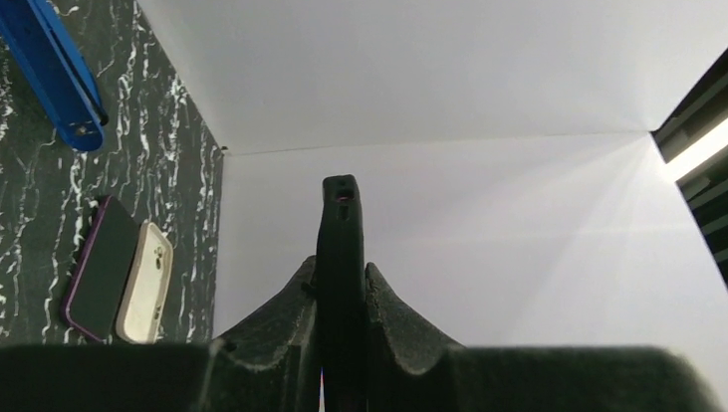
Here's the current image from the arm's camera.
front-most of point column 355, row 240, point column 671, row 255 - Point column 355, row 240
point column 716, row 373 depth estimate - 77.4 centimeters
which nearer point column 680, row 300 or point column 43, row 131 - Point column 43, row 131
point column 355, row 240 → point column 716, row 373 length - 95.8 centimeters
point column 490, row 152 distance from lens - 98.0 centimeters
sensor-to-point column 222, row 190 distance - 94.0 centimeters
